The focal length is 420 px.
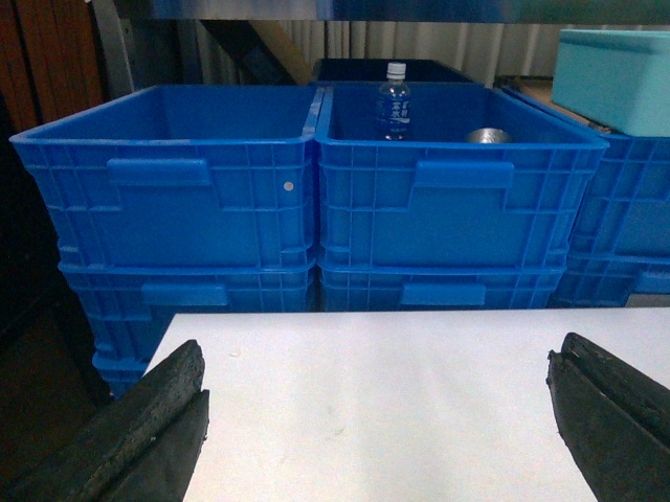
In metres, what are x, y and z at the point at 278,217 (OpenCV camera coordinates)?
(-0.074, -0.048, 0.474)

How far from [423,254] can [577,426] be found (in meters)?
0.42

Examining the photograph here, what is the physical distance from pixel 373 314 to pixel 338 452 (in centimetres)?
19.6

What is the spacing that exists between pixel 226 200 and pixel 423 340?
269 mm

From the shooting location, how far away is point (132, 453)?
75mm

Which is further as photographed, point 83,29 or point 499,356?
point 83,29

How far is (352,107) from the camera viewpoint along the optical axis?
2.636ft

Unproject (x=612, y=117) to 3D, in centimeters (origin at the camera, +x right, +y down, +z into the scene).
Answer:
(31.3, -16.8, 49.6)

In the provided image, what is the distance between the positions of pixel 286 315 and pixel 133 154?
24.5cm

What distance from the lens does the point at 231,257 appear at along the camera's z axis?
1.637ft

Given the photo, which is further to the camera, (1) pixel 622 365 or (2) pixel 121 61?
(2) pixel 121 61

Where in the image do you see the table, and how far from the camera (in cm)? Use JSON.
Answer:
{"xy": [398, 418], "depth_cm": 39.2}

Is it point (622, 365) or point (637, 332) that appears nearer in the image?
point (622, 365)

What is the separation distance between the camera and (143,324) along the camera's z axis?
1.800ft

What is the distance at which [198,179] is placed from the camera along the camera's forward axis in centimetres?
43.6

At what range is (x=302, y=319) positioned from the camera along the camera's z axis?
513 mm

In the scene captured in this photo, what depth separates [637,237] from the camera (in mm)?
543

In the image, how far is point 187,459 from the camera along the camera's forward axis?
0.09 metres
